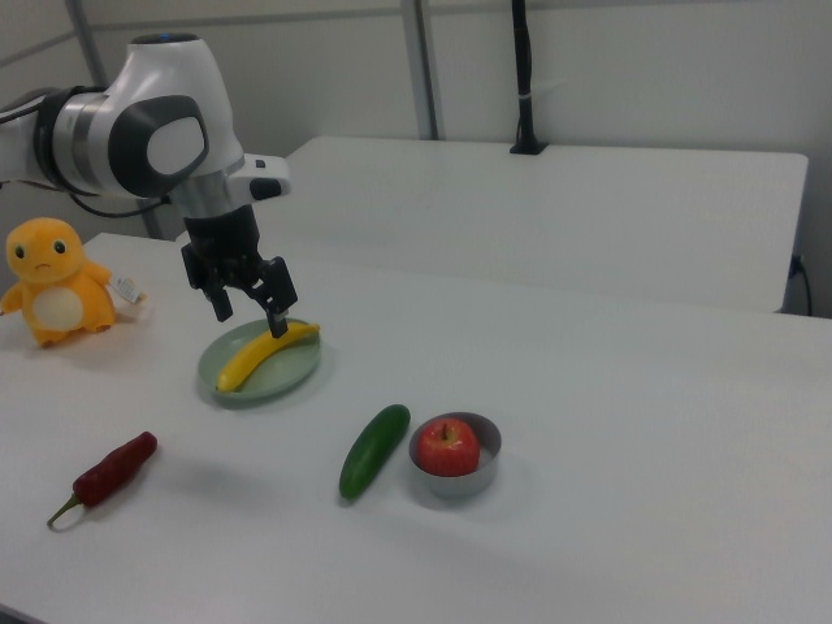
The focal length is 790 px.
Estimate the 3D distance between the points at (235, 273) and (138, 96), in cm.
23.6
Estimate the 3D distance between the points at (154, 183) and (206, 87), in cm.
11.6
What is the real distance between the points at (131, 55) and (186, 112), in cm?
7.7
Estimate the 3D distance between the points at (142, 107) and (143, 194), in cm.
7.9
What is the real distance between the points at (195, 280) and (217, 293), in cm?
3.0
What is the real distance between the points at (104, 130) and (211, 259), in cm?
20.5
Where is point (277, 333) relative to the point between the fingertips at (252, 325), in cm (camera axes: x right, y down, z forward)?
3.6, 0.9, -3.4
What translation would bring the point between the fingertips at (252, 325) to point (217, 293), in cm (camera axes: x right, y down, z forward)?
-4.3, -4.0, 0.1
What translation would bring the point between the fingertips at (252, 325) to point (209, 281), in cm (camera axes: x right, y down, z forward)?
-4.4, -5.3, -3.2
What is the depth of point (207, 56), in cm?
77.4
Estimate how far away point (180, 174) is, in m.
0.75
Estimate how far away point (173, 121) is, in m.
0.72
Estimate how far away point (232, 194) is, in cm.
82.7
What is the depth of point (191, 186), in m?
0.81
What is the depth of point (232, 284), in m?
0.92
